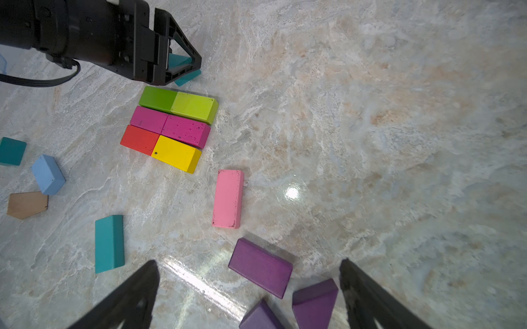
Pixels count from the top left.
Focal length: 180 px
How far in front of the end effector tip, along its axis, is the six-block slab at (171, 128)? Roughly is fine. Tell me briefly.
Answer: Roughly 18 centimetres.
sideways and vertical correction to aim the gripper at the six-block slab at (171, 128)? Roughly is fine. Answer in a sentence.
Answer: Move 11 centimetres left and 2 centimetres up.
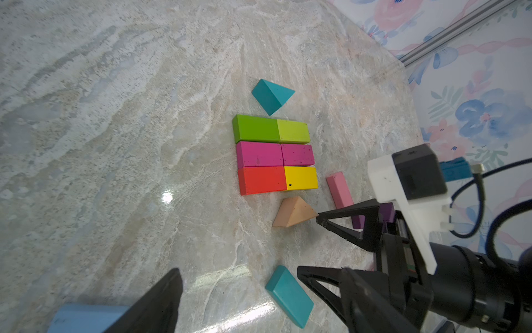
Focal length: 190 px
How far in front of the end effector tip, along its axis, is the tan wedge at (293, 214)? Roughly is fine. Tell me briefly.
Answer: Roughly 11 centimetres.
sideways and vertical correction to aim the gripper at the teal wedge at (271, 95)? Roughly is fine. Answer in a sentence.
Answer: Move 1 centimetre right and 6 centimetres up.
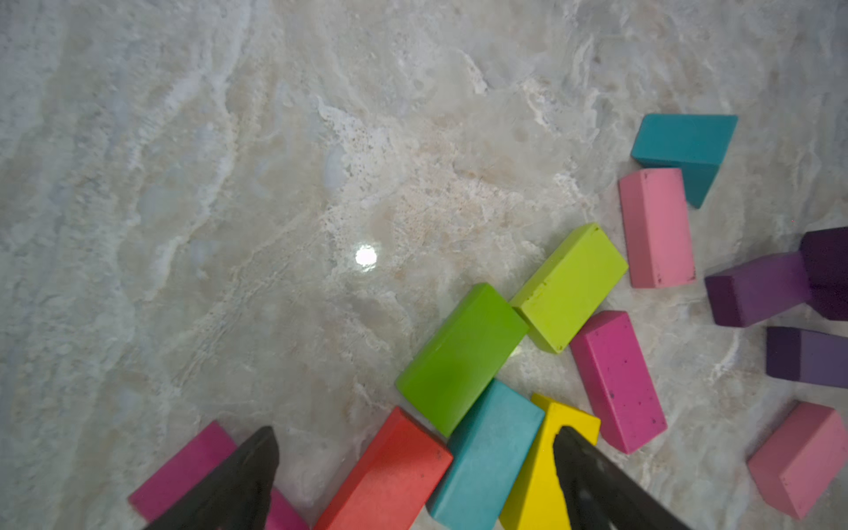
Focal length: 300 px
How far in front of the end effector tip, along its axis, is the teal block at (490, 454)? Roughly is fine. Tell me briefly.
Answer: Roughly 2 centimetres.
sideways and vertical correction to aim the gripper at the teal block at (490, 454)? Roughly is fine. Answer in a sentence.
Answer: Move 3 centimetres right and 4 centimetres down.
